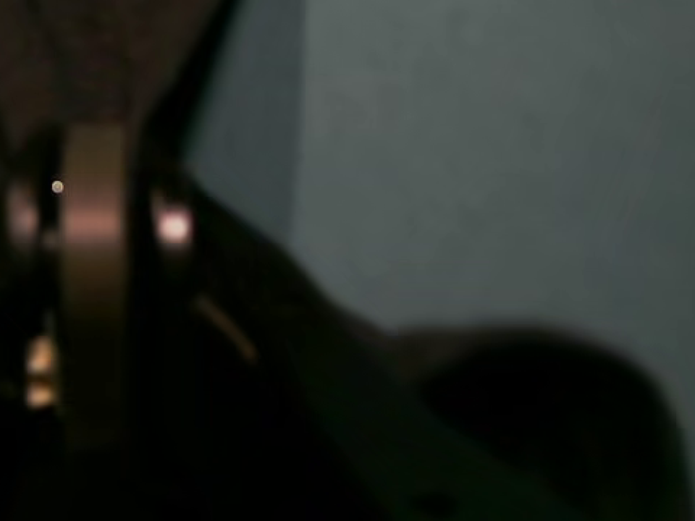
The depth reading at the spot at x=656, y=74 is 14.0 centimeters.
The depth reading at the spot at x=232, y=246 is 9.1 centimeters.
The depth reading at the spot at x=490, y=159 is 14.6 centimeters.
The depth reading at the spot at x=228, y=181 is 16.1 centimeters.
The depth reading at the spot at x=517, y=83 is 14.6 centimeters.
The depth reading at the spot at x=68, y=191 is 9.2 centimeters.
